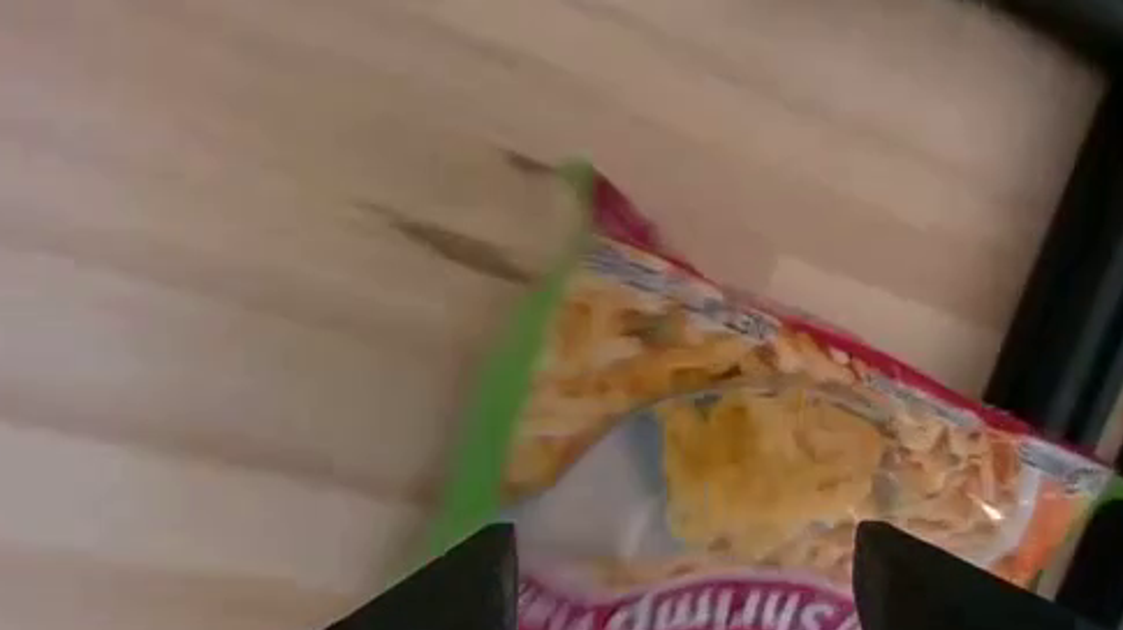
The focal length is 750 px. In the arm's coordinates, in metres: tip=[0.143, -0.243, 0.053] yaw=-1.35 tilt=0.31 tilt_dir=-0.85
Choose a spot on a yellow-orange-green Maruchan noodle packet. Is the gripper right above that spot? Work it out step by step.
Yellow-orange-green Maruchan noodle packet: at (781, 473)
Where the gripper would land: (646, 501)
Gap right in the image ≈ 0.024 m
Gap up in the image ≈ 0.004 m
Image right, in the arm's axes = (cos(yaw), sin(yaw)) = (cos(-1.35), sin(-1.35)) = (0.219, -0.976)
Image up, in the arm's axes = (-sin(yaw), cos(yaw)) = (0.976, 0.219)
Move = gap right × image right + gap up × image up = 0.024 × (0.219, -0.976) + 0.004 × (0.976, 0.219) = (0.009, -0.023) m
New position = tip + move = (0.143, -0.243) + (0.009, -0.023) = (0.152, -0.266) m
Length of the move = √(0.009² + (-0.023)²) = 0.025 m
Lined up (within 0.02 m)? 0.025 ≥ 0.02, so no
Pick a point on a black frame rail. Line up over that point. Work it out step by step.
Black frame rail: at (1094, 302)
Where the gripper would land: (646, 501)
Gap right in the image ≈ 0.134 m
Gap up in the image ≈ 0.031 m
Image right, in the arm's axes = (cos(yaw), sin(yaw)) = (cos(-1.35), sin(-1.35)) = (0.219, -0.976)
Image up, in the arm's axes = (-sin(yaw), cos(yaw)) = (0.976, 0.219)
Move = gap right × image right + gap up × image up = 0.134 × (0.219, -0.976) + 0.031 × (0.976, 0.219) = (0.060, -0.124) m
New position = tip + move = (0.143, -0.243) + (0.060, -0.124) = (0.203, -0.367) m
Length of the move = √(0.060² + (-0.124)²) = 0.138 m
Lined up already (within 0.02 m)? 0.138 ≥ 0.02, so no
